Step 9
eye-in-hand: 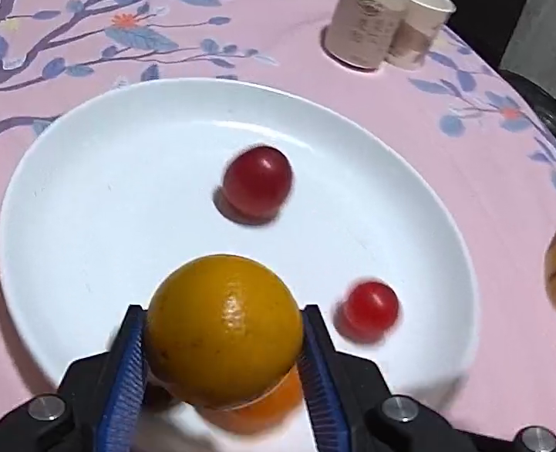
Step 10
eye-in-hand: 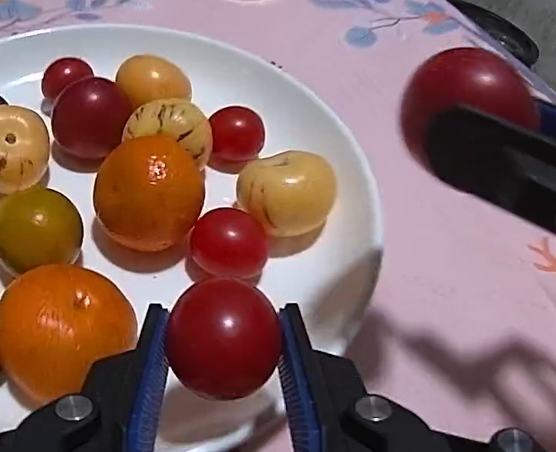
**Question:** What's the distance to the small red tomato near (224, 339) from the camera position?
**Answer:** 10.3 centimeters

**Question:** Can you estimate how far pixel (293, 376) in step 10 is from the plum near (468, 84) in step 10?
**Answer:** 7.7 centimeters

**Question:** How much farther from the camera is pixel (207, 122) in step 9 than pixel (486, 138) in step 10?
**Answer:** 21.7 centimeters

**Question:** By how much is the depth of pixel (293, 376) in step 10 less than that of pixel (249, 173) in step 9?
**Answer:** 15.9 centimeters

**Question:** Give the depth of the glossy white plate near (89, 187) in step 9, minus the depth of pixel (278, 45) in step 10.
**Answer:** -10.2 centimeters

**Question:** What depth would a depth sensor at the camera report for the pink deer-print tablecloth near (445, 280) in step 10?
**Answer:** 22.7 centimeters

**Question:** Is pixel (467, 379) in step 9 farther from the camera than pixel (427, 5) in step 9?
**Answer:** No

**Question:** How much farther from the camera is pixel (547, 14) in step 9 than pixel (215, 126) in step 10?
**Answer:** 118.1 centimeters

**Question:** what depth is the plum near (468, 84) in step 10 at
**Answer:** 10.2 centimeters

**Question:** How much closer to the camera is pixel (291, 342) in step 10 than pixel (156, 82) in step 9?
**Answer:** 18.7 centimeters

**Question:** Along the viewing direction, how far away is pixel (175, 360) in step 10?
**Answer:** 10.7 centimeters

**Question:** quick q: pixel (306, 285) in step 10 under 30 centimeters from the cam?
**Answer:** Yes

